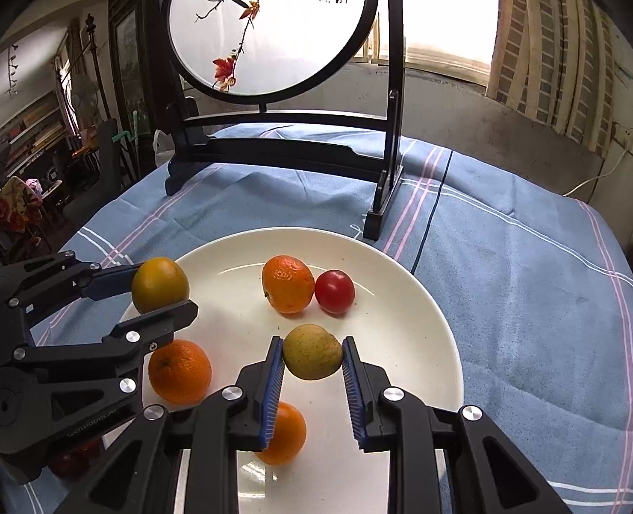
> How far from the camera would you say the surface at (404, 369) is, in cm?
15.9cm
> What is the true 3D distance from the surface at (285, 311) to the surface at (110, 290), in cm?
12.5cm
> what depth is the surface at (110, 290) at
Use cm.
12.6cm
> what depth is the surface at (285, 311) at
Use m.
0.190m
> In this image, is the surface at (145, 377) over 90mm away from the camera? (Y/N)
Y
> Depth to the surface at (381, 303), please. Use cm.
19.4cm
